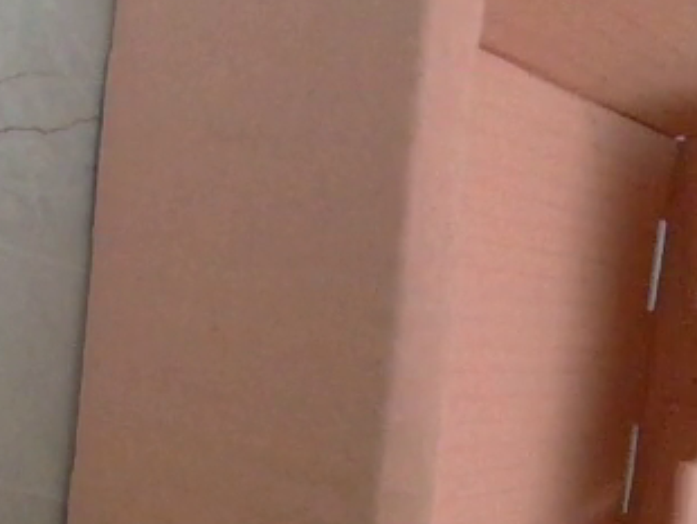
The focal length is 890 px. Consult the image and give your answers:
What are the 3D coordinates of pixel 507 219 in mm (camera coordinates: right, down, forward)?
(26, -7, 155)

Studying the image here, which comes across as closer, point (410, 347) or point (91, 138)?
point (410, 347)

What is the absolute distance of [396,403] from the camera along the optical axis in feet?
0.209

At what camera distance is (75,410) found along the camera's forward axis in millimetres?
90

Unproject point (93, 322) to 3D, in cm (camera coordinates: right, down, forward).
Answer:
(-2.6, 0.6, 8.7)

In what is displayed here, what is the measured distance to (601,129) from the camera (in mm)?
178

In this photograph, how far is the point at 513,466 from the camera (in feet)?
0.542

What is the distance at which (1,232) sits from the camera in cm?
8.2

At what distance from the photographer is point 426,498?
0.066 metres

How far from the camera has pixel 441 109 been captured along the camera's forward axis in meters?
0.065

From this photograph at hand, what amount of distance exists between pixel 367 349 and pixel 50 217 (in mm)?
40

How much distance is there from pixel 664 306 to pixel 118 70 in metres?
0.147

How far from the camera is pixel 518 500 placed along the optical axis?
0.167 metres

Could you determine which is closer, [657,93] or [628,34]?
[628,34]

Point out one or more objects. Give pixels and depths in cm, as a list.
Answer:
- folded side wall (270, 345): 7.1 cm

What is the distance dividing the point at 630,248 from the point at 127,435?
5.39 inches
